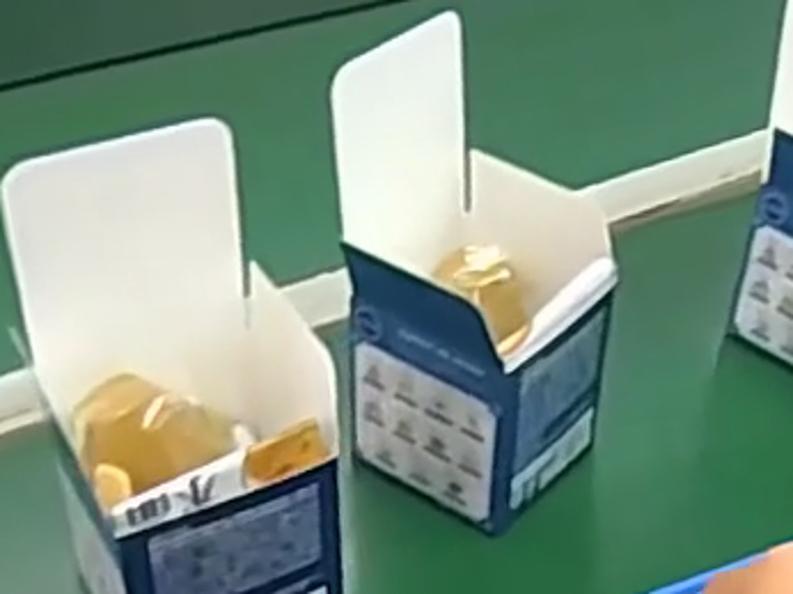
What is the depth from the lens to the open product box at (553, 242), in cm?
56.1
